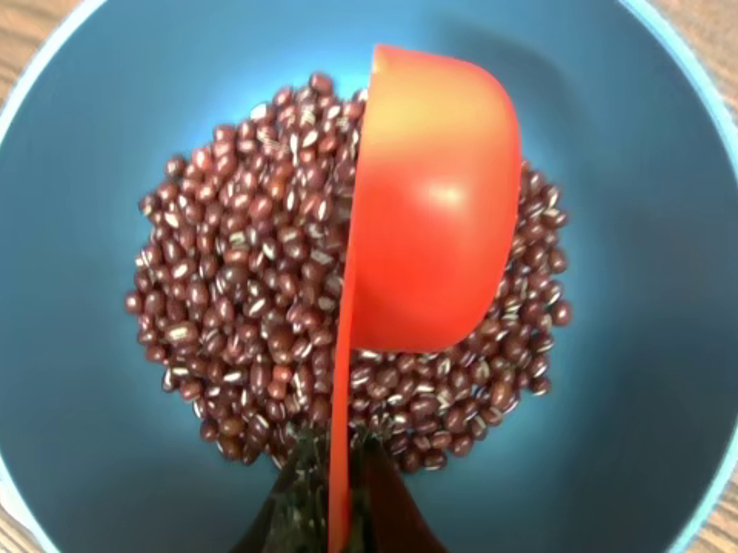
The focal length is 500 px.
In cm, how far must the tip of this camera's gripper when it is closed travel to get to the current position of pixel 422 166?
5.8

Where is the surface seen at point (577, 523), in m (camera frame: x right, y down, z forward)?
(0.048, 0.057, 0.117)

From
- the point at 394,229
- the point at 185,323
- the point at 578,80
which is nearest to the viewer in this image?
the point at 394,229

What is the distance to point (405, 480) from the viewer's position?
0.502 feet

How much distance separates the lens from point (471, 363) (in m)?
0.151

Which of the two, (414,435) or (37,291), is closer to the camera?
(37,291)

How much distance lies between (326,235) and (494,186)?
5.8 centimetres

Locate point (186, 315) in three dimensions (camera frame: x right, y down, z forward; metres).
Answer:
(-0.055, 0.012, 0.148)

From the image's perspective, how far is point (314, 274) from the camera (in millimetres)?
145

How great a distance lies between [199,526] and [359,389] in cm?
5.6

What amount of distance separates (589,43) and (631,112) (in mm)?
18

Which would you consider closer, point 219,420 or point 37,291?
point 37,291

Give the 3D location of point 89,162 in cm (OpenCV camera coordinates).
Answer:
(-7.2, -3.0, 12.6)

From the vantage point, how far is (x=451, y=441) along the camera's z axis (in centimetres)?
15.5

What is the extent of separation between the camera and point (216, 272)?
14.7 cm

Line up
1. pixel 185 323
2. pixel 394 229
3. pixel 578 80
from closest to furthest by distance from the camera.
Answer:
pixel 394 229 → pixel 578 80 → pixel 185 323

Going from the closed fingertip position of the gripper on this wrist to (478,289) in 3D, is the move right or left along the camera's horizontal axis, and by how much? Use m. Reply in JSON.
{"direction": "right", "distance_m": 0.026}

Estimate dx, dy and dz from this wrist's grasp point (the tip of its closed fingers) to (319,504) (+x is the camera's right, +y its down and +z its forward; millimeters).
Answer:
(-3, -5, -30)

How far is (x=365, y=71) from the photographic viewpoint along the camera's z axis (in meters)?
0.153

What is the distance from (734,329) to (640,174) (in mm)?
41

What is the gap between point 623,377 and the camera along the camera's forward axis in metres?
0.130

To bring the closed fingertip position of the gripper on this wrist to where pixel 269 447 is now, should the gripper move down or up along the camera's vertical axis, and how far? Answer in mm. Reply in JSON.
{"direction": "down", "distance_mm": 18}

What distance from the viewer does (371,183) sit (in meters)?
0.098

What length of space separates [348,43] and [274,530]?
13.3cm

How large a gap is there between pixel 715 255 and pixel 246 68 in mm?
129

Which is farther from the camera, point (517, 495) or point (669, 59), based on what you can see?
point (517, 495)

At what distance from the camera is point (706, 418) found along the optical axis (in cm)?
10.4
